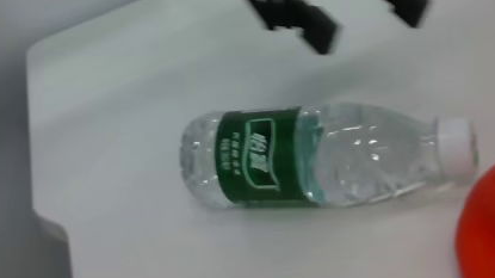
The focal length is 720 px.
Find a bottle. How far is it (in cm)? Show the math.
Pixel: (316, 158)
Edges: (179, 158), (477, 152)
Apparent size = √((477 − 179)² + (158 − 152)²) = 298 px
Physical size ≈ 18.1 cm
Distance = focal length × physical size ÷ apparent size = 720 × 18.1 ÷ 298 = 43.7 cm
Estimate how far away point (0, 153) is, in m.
0.96
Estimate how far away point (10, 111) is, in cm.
93.8
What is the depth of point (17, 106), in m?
0.94
